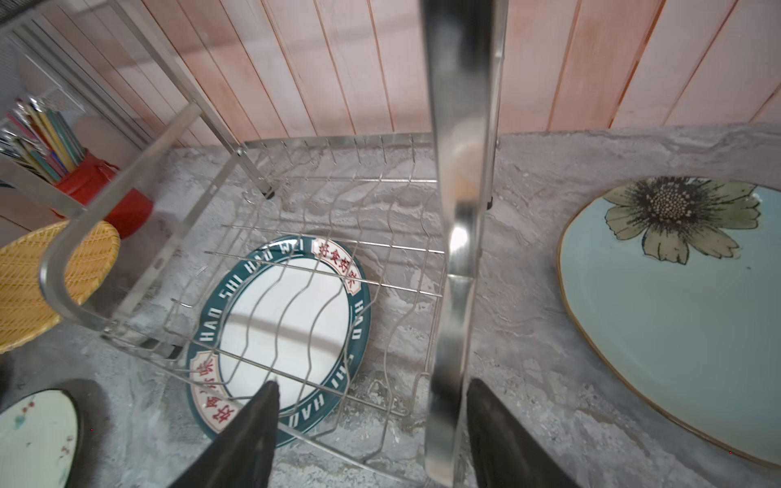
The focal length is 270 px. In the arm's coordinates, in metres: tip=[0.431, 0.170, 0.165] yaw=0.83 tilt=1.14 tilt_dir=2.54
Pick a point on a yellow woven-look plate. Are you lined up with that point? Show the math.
Yellow woven-look plate: pixel (93, 256)
Spot straight below the gripper: (423, 430)
Offset right in the image ≈ -0.376 m
Offset up in the image ≈ 0.175 m
Image right, in the arm's axes = (cos(yaw), sin(yaw)) = (cos(0.83), sin(0.83)) = (0.675, 0.738)
Image up, in the arm's axes = (-sin(yaw), cos(yaw)) = (-0.738, 0.675)
Move = offset right × image right + offset up × image up = -0.376 × (0.675, 0.738) + 0.175 × (-0.738, 0.675) = (-0.383, -0.159) m
New position = tip + move = (0.431, 0.170) + (-0.383, -0.159) = (0.048, 0.011) m
Length of the move = √((-0.383)² + (-0.159)²) = 0.415 m
Lined up (within 0.02 m)? 0.415 ≥ 0.02, so no
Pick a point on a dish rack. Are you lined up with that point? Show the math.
Dish rack: pixel (359, 190)
Spot straight below the gripper: (423, 430)
Offset right in the image ≈ -0.056 m
Offset up in the image ≈ 0.261 m
Image right, in the arm's axes = (cos(yaw), sin(yaw)) = (cos(0.83), sin(0.83)) = (0.675, 0.738)
Image up, in the arm's axes = (-sin(yaw), cos(yaw)) = (-0.738, 0.675)
Move = offset right × image right + offset up × image up = -0.056 × (0.675, 0.738) + 0.261 × (-0.738, 0.675) = (-0.230, 0.135) m
New position = tip + move = (0.431, 0.170) + (-0.230, 0.135) = (0.201, 0.305) m
Length of the move = √((-0.230)² + 0.135²) = 0.267 m
Lined up (within 0.02 m)? 0.267 ≥ 0.02, so no
